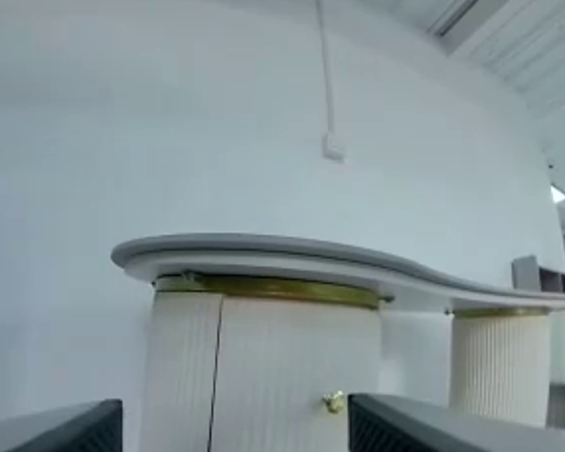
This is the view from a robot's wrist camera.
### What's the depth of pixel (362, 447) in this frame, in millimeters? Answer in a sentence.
Seen from the camera, pixel (362, 447) lies at a depth of 96 mm.

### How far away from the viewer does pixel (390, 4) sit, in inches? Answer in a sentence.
Pixel (390, 4) appears at a camera distance of 63.9 in.

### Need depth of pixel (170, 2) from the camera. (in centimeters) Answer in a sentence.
In this image, the depth of pixel (170, 2) is roughly 106.8 cm.

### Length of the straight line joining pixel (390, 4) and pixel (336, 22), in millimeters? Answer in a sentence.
The Euclidean distance from pixel (390, 4) to pixel (336, 22) measures 557 mm.

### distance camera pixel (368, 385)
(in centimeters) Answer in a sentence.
Relative to the camera, pixel (368, 385) sits at a depth of 35.5 cm.

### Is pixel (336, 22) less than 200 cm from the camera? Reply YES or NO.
YES.

